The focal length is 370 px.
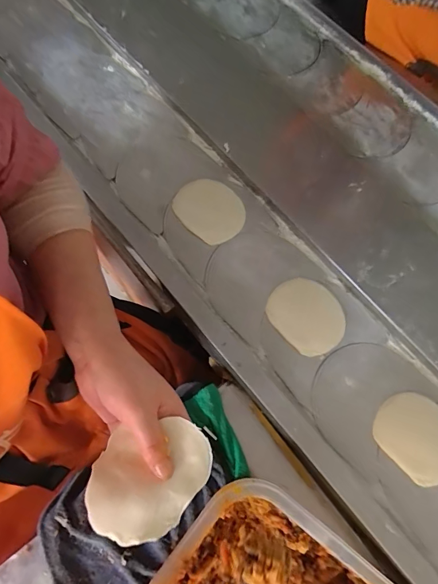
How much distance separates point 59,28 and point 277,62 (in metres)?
0.358

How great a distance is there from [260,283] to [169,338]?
20.2 cm

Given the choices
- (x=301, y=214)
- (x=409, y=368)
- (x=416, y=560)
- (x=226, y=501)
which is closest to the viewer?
(x=226, y=501)

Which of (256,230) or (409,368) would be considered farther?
(256,230)

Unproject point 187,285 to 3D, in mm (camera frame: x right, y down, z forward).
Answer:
(-40, -8, 477)

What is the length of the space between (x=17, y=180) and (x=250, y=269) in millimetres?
277

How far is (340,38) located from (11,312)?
662 mm

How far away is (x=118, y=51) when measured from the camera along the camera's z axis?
0.590 metres

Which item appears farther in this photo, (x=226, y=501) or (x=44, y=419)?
(x=44, y=419)

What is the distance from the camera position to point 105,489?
0.302m

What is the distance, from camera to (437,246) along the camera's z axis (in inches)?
19.95

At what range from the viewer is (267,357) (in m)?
0.463

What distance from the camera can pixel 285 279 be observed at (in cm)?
48.2

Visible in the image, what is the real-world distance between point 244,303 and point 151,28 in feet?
1.496

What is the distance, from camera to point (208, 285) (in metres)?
0.484

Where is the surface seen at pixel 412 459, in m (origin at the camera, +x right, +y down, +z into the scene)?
(0.219, 0.189, 0.422)

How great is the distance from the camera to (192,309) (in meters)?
0.460

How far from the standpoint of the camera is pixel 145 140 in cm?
54.7

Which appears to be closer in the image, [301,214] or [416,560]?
[416,560]

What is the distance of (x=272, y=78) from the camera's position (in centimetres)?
59.6

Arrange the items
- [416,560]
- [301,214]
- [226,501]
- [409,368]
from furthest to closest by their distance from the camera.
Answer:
[301,214] > [409,368] > [416,560] > [226,501]

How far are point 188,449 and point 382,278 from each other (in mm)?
322

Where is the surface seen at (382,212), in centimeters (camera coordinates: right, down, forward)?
(22.2, -10.8, 50.9)
